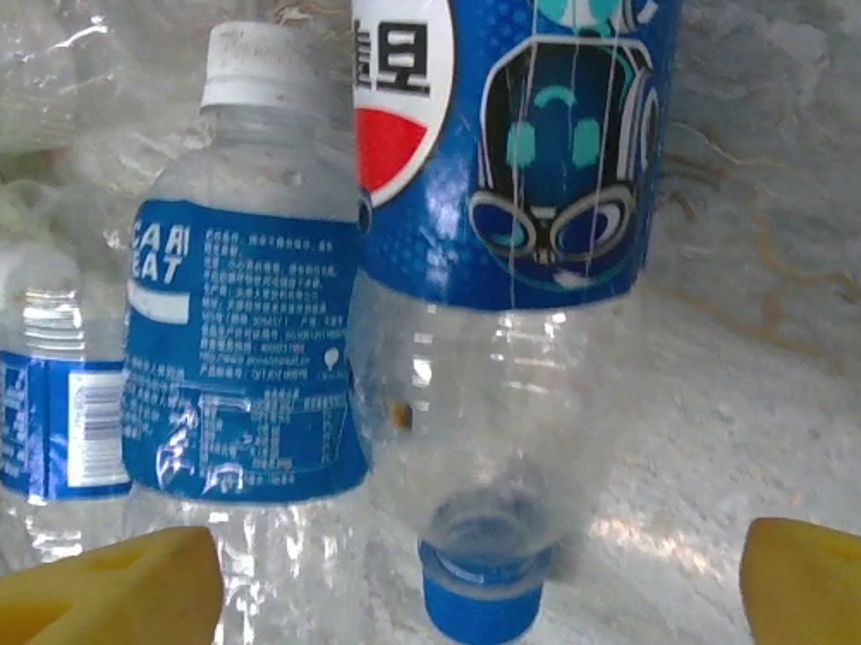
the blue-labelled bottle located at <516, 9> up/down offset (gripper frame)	69mm up
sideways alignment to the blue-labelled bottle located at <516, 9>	5mm to the right
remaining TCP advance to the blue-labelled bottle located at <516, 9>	30mm
